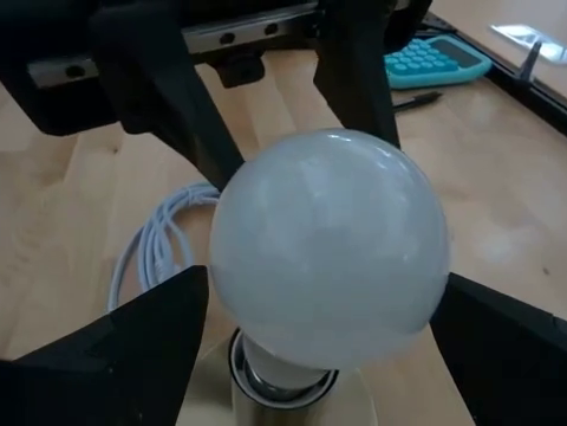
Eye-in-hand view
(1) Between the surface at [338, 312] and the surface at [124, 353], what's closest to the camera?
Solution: The surface at [124, 353].
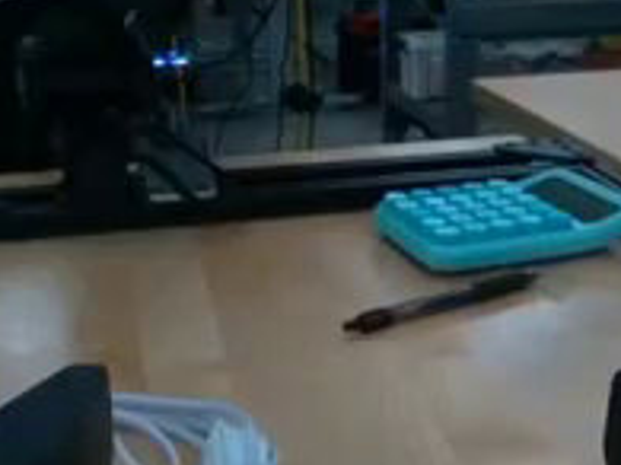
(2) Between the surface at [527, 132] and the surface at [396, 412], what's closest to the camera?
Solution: The surface at [396, 412].
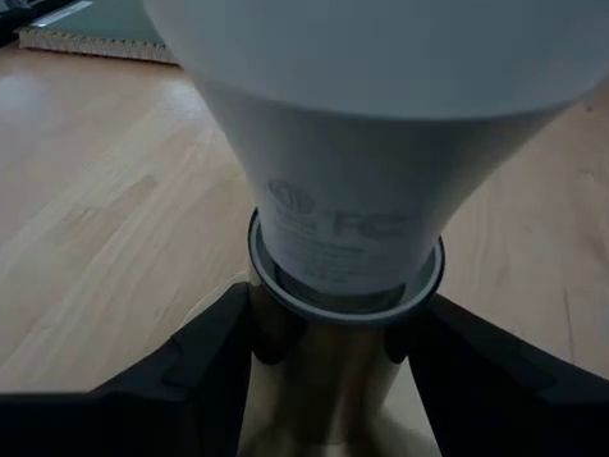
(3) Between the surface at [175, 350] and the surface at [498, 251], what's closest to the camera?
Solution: The surface at [175, 350].
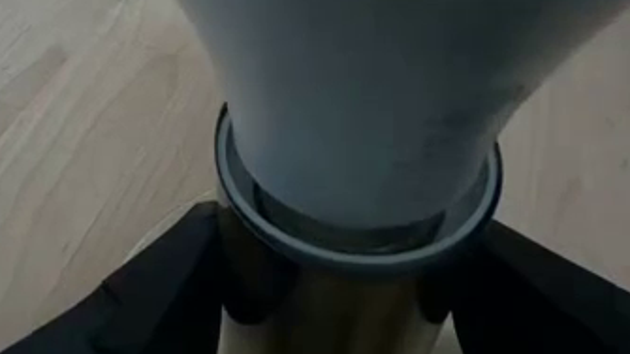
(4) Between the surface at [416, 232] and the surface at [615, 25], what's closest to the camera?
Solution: The surface at [416, 232].
